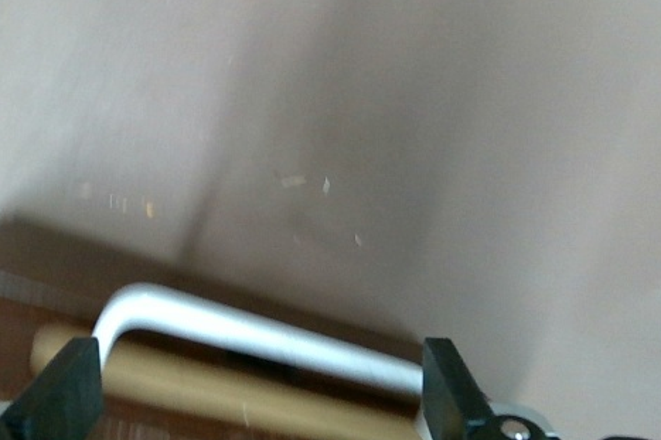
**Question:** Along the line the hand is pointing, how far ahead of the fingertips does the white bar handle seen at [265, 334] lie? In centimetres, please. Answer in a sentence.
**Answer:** The remaining forward travel before the fingers are even with the white bar handle seen at [265, 334] is 7.6 cm.

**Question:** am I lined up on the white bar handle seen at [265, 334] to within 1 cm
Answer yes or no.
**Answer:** No.

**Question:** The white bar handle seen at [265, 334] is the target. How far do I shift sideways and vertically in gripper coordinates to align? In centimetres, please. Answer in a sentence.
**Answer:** To center the white bar handle seen at [265, 334] on the tool axis, the gripper moves 0.4 cm to the left and 2.9 cm down.

